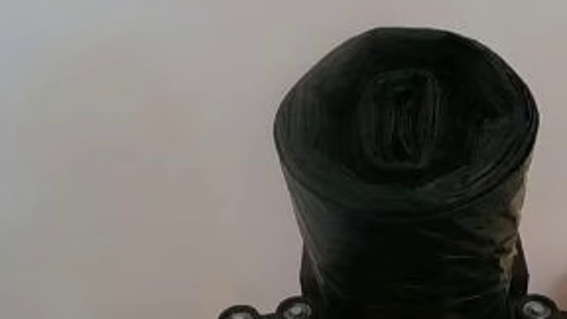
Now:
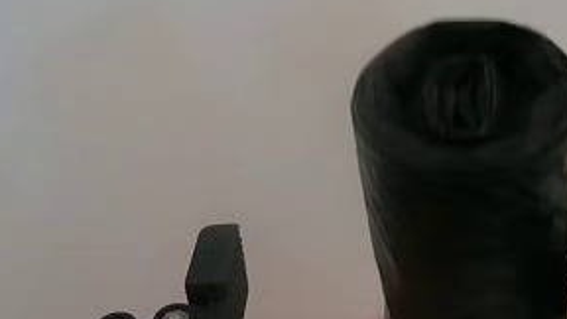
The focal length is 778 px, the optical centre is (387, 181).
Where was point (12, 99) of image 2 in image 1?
[222, 62]
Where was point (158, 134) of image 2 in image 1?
hidden
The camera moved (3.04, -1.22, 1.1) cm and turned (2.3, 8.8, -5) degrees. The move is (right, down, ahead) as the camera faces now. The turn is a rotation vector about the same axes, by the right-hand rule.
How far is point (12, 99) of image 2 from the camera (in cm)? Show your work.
Same point in image 1: (222, 62)
Lens distortion: small
With the camera's turn undone = (222, 62) rotated by (-2.3, -8.8, 5) degrees = (104, 69)
Parallax in x = 104 − 12 = 92 px
Pixels from centre = 104 − 387 = -283 px
Depth = (focal length × move right − pixels from centre × move ahead) / parallax = (778 × 3.04 − (-283) × 1.1) / 92 = (2365.12 − (-311.3)) / 92 = 2676.42 / 92 = 29.1 cm
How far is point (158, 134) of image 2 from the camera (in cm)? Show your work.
Same point in image 1: hidden, so can't triangulate
Depth ≈ 32.8 cm
